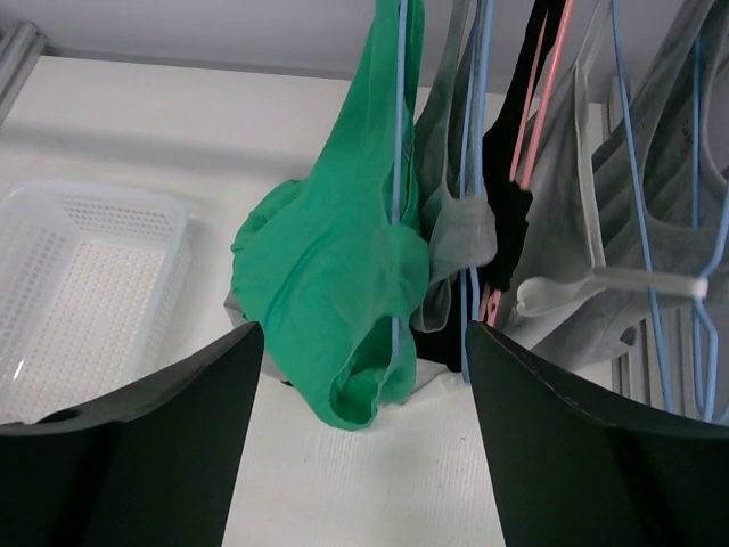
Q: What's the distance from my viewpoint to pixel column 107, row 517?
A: About 6.6 cm.
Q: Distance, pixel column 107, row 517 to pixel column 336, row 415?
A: About 41.5 cm.
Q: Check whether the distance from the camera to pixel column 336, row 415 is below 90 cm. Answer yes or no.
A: Yes.
